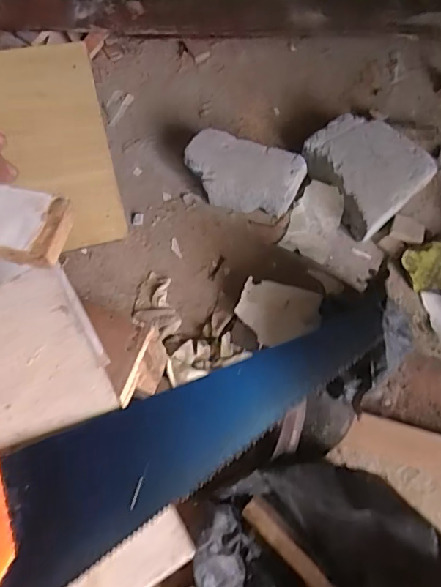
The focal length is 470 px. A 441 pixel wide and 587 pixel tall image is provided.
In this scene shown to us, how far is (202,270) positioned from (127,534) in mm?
527

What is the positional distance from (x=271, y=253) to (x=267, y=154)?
0.595ft

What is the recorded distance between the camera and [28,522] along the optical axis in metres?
0.33

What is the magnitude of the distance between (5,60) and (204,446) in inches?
32.07

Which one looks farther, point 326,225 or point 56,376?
point 326,225

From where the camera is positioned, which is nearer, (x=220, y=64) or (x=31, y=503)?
(x=31, y=503)

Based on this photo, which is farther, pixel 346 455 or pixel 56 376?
pixel 346 455

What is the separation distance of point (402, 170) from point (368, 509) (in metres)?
0.53

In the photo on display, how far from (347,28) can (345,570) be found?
1.00 m

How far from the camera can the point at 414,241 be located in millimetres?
824

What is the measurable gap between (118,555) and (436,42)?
3.656ft

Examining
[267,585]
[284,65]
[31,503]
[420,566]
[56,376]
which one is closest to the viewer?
[31,503]

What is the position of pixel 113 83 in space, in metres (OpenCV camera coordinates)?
(-0.237, -0.468, 1.009)

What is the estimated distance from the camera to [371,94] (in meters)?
0.96

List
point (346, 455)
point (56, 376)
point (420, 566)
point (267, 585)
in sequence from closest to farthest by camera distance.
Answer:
1. point (56, 376)
2. point (420, 566)
3. point (267, 585)
4. point (346, 455)

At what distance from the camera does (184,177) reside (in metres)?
0.87

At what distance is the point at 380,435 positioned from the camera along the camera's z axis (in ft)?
2.33

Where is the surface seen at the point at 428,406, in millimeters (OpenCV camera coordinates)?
(301, 161, 713)

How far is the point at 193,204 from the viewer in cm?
87.4

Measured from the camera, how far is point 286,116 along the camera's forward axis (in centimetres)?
95.5

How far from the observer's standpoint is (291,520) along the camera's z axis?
0.64 meters

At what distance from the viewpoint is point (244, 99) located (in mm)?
952

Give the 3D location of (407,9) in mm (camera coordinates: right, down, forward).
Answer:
(434, -659, 1045)
